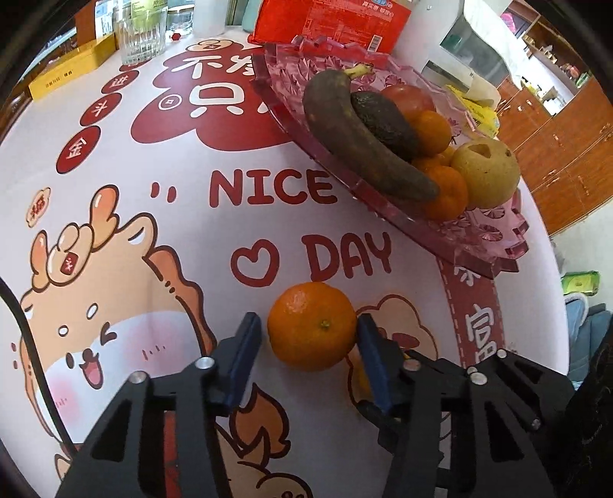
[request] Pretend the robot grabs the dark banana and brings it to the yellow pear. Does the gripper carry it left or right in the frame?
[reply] Right
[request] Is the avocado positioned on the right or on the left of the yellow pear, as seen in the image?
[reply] Left
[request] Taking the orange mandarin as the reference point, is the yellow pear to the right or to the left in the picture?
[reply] Right
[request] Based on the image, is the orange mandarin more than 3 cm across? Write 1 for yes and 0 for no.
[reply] 1
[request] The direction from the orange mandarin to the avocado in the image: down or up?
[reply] Up
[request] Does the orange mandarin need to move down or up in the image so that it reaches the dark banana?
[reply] Up
